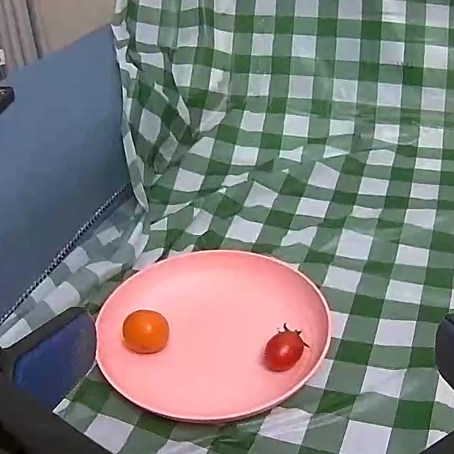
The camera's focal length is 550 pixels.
Would choosing the small orange fruit at column 146, row 331 be an error if the request was for whichever of the small orange fruit at column 146, row 331 and the red cherry tomato at column 284, row 351 is further left in the image?
No
Would someone who claims the small orange fruit at column 146, row 331 lies left of the image centre be mistaken?
No
